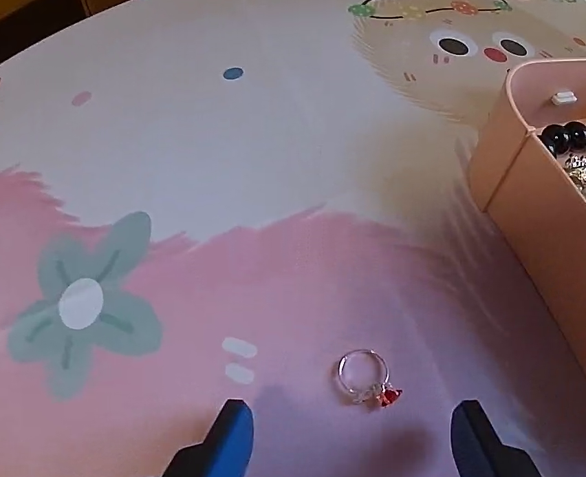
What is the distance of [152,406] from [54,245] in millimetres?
86

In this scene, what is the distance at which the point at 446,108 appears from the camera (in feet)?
0.637

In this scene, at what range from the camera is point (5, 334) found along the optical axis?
0.478ft

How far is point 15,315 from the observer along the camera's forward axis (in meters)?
0.150

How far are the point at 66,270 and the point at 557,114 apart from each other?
23.7 centimetres

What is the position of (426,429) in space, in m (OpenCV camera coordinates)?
(0.042, 0.061, 0.121)

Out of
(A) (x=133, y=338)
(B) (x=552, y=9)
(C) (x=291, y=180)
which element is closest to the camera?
(A) (x=133, y=338)

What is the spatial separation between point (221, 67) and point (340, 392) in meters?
0.176

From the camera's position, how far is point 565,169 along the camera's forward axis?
0.518ft

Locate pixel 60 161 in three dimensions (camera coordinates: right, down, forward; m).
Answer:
(-0.119, -0.043, 0.191)

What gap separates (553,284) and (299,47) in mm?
178

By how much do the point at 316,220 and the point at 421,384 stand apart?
2.84 inches

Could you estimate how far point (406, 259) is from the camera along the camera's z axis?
15.2 centimetres

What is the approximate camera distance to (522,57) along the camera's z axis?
222mm

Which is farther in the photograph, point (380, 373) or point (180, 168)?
point (180, 168)

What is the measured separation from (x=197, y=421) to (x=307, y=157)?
11.3 cm

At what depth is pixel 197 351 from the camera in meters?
0.139

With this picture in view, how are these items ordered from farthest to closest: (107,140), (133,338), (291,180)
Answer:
(107,140), (291,180), (133,338)

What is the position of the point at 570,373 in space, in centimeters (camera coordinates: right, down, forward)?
(10.2, 4.7, 12.6)

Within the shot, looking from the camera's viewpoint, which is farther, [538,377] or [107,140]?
[107,140]

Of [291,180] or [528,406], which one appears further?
[291,180]

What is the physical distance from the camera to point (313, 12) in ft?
0.802

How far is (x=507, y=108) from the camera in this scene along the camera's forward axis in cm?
12.8
